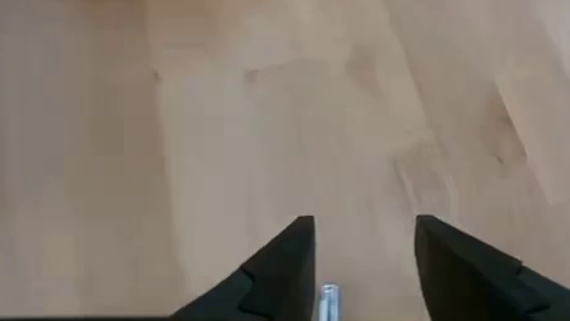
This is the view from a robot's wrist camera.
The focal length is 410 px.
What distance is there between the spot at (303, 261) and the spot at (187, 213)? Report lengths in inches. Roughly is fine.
5 in

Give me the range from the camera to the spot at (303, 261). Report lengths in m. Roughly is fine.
0.08 m

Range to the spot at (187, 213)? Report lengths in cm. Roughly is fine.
20 cm

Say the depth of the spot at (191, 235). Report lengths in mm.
195 mm

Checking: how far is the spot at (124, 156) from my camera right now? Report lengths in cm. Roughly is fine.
21 cm

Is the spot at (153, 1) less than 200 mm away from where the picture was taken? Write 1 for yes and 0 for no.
0

